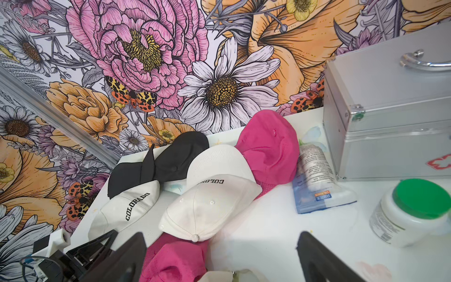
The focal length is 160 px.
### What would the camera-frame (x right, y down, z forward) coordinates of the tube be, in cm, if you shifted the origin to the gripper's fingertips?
(18.2, 0.0, 20.4)

